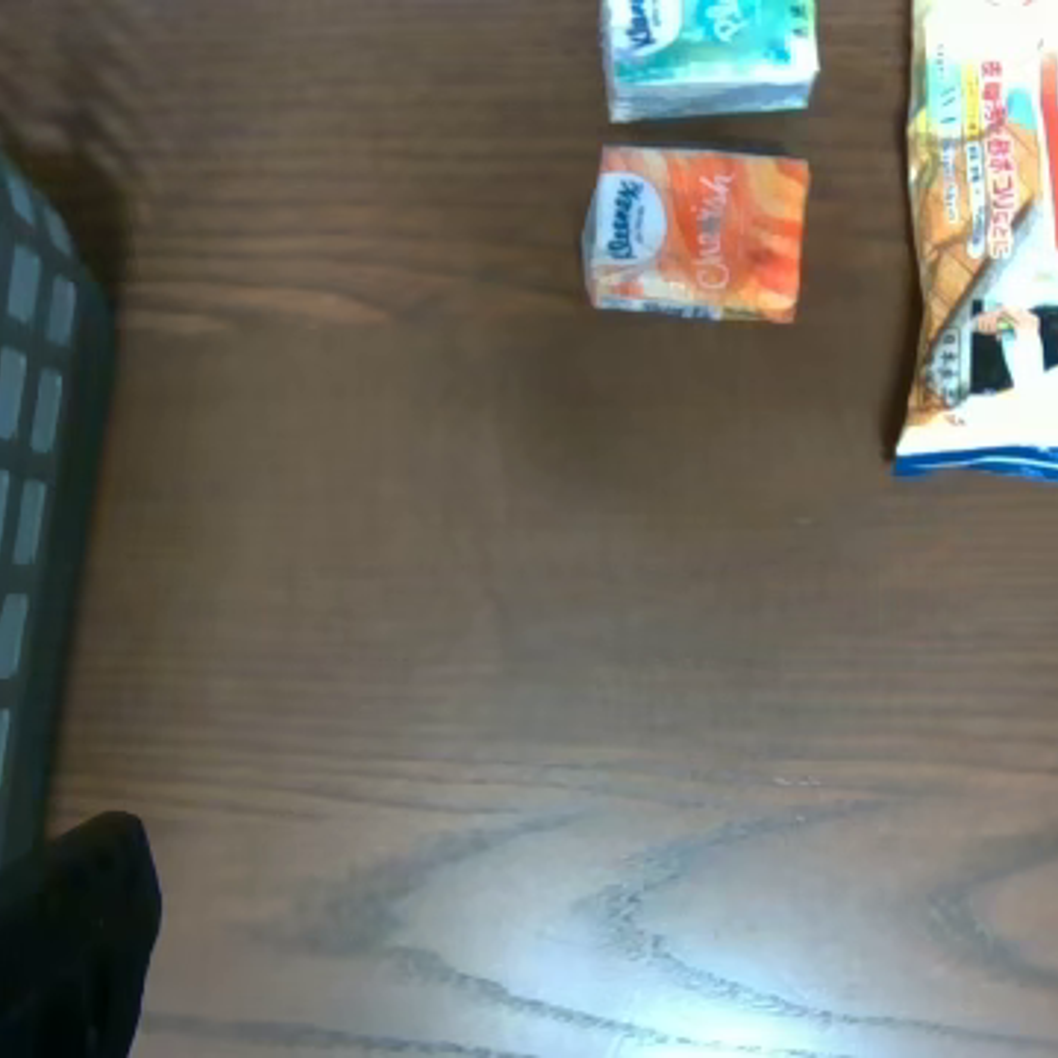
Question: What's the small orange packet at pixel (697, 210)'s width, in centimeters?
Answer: 7.3

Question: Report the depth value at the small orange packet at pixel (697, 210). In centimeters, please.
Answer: 32.8

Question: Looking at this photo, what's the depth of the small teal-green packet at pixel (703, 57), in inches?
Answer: 13.1

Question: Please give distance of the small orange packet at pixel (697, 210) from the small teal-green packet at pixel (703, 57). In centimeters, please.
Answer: 5.6

